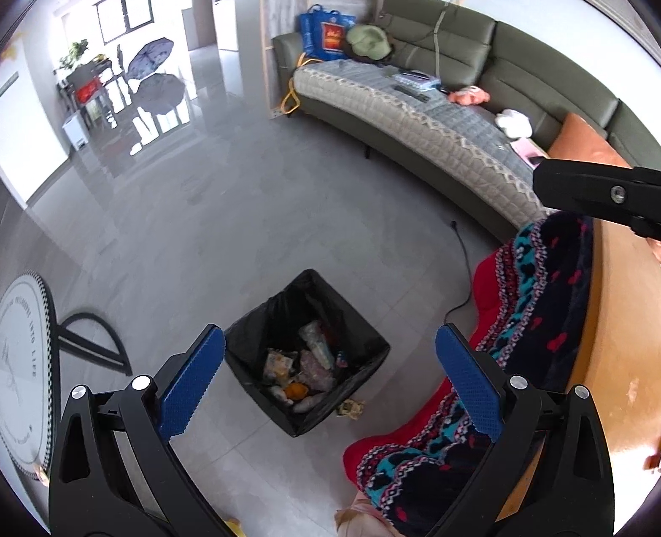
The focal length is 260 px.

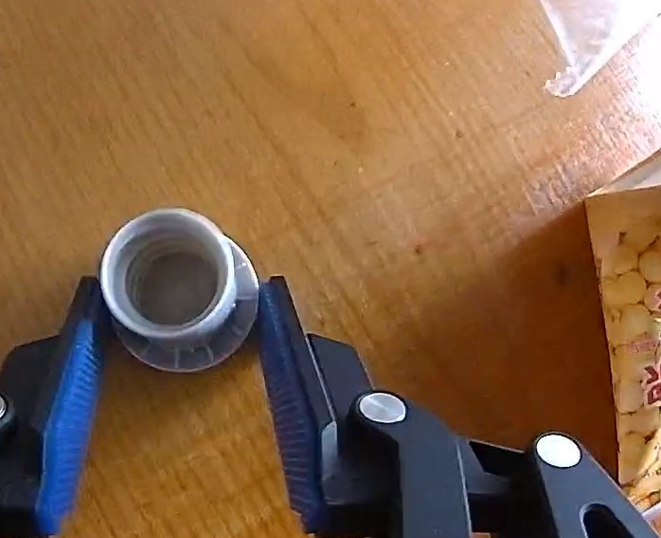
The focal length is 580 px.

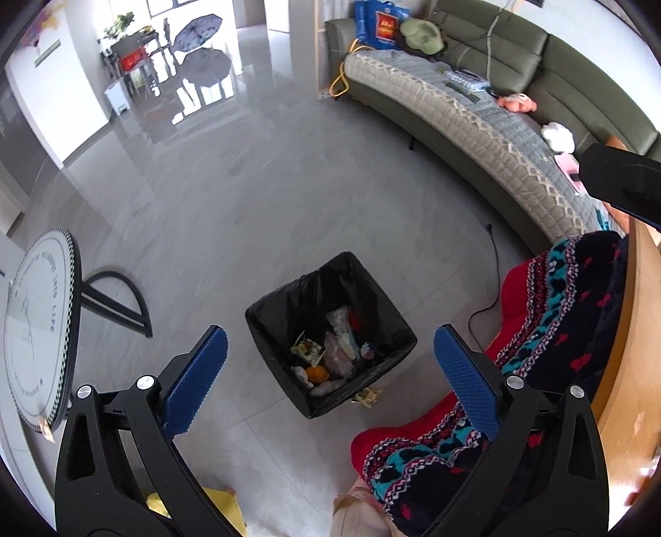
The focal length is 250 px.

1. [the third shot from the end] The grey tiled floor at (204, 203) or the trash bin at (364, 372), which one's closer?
The trash bin.
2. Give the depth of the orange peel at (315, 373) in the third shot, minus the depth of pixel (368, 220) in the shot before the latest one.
575 millimetres.
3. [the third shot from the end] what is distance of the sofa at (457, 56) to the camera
940 millimetres.
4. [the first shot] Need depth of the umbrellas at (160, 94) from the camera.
2014 millimetres.
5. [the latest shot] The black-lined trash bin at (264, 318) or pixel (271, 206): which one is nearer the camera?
The black-lined trash bin at (264, 318).
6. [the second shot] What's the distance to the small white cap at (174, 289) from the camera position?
121 millimetres.
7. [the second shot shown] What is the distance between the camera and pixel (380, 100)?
159 millimetres.
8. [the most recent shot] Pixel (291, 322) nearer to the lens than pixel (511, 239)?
Yep.
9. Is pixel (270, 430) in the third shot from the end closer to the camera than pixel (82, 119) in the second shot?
Nope.
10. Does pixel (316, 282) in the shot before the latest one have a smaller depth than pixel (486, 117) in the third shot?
Yep.
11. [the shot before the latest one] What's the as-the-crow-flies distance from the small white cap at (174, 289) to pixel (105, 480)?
46 millimetres.
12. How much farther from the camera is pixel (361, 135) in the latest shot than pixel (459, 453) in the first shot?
971 millimetres.
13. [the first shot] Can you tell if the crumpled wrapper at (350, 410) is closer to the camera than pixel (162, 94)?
Yep.
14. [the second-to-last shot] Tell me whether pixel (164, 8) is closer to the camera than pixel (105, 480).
Nope.
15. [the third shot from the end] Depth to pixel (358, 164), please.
1290 millimetres.
